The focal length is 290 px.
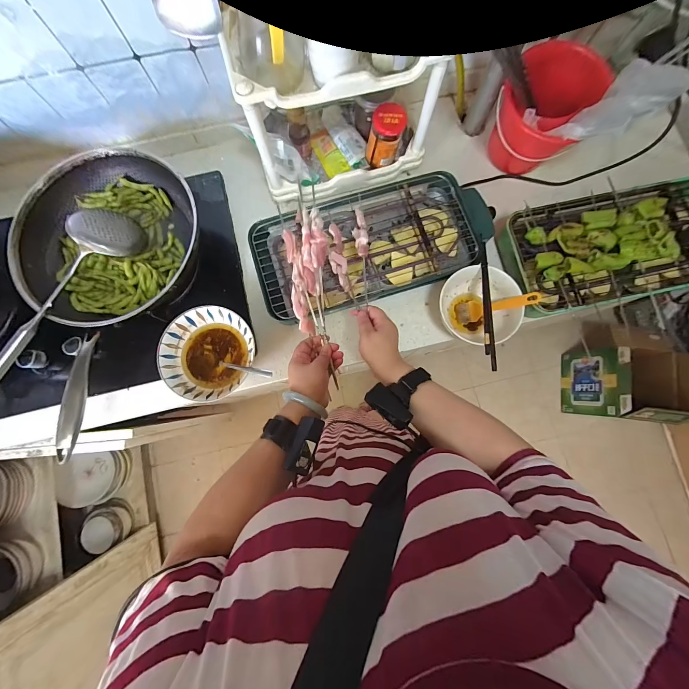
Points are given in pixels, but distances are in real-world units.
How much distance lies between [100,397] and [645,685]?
2.589 ft

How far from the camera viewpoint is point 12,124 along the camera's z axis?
58.1 centimetres

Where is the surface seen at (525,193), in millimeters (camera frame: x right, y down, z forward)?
(424, -354, 690)

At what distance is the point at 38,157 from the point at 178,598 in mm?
938

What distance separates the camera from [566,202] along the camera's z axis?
1.997 ft

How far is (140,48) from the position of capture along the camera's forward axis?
52.1 cm

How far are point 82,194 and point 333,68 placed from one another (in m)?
0.532

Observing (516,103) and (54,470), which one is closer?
(516,103)

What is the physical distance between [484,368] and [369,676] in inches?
59.46

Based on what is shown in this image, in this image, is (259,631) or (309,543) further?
(309,543)

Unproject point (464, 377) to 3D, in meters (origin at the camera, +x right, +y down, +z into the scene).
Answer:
(0.543, 0.151, 1.335)

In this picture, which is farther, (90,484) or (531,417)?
(531,417)

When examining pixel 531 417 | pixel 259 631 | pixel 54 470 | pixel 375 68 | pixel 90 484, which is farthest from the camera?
pixel 531 417

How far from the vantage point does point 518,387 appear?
146.7 cm

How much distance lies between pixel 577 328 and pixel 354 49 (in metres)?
1.426

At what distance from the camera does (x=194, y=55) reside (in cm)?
54.8

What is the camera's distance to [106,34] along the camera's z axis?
19.46 inches

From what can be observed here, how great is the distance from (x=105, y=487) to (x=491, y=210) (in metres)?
1.617

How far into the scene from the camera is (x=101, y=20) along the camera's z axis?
1.561ft

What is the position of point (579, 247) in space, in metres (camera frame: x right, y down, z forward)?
(0.455, -0.187, 0.569)

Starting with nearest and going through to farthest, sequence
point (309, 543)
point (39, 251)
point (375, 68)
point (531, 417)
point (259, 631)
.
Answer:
point (259, 631), point (309, 543), point (375, 68), point (39, 251), point (531, 417)

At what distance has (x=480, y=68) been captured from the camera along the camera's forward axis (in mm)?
698

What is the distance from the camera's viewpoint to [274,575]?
233 mm
